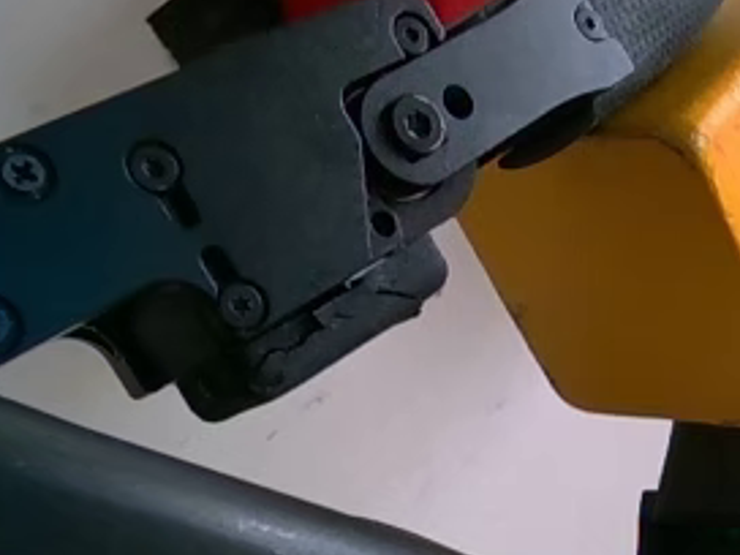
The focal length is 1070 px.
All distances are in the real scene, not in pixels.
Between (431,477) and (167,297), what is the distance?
22.8 cm

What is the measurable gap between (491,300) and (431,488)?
57 millimetres

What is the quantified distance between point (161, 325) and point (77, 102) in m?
0.13

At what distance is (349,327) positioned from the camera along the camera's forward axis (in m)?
0.09

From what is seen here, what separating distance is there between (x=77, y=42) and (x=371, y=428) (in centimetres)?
12.1

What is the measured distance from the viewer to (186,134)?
0.08 metres

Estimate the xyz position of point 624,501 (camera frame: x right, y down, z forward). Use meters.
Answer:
(0.093, 0.082, 0.379)

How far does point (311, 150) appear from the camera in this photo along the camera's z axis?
0.290 ft

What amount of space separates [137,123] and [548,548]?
0.30 meters

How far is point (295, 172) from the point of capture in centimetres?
8.8

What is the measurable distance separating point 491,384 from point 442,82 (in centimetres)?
21.9

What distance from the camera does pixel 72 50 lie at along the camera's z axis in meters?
0.20

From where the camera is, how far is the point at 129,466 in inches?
2.47

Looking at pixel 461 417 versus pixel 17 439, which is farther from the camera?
pixel 461 417

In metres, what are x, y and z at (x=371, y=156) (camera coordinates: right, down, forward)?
(0.000, -0.010, 0.091)

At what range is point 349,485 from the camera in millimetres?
280

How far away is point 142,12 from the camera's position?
0.684 ft

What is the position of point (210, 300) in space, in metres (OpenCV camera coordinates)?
(-0.012, 0.002, 0.084)

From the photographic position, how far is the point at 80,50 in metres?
0.20
